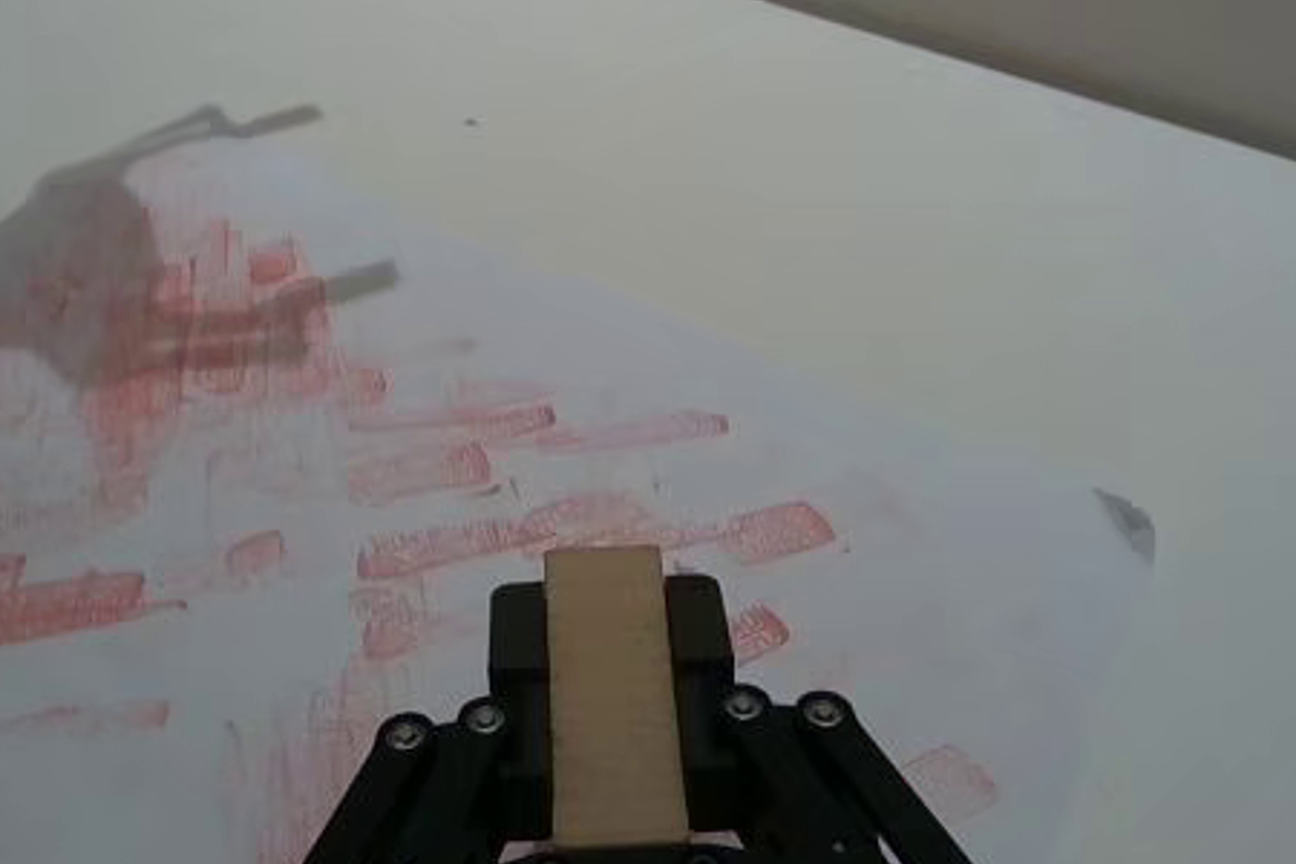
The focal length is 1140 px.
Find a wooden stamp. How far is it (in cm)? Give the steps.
Pixel: (609, 715)
Edge pixels: (551, 699), (675, 692)
Size in the image = √((675 - 551)² + (699 - 692)²) = 124 px
True size ≈ 1.6 cm
Depth = focal length × true size / size in the image = 1140 × 1.6 / 124 = 14.7 cm
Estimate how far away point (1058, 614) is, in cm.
21.7
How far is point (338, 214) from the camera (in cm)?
31.8
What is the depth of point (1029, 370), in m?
0.258
